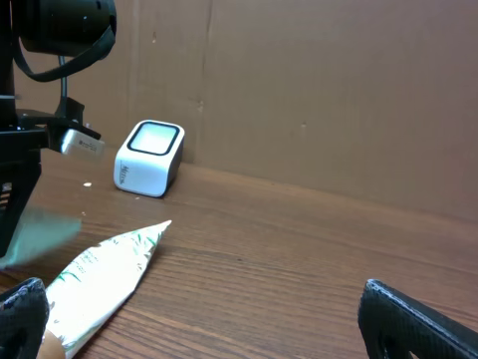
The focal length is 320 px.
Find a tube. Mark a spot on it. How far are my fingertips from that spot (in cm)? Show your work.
Where the fingertips would meet: pixel (200, 296), depth ≈ 9.5 cm
Tube: pixel (90, 289), depth ≈ 28.8 cm
Ahead = object depth − fingertip depth = 28.8 − 9.5 = 19.3 cm
Right of the fingertips ≈ -9.9 cm
Down from the fingertips ≈ 6.5 cm
Total distance = √(ahead² + right² + down²) = √(19.3² + (-9.9)² + 6.5²) = 22.6 cm
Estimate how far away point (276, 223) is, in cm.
49.2
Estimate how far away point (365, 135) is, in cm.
56.7
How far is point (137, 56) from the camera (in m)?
0.616
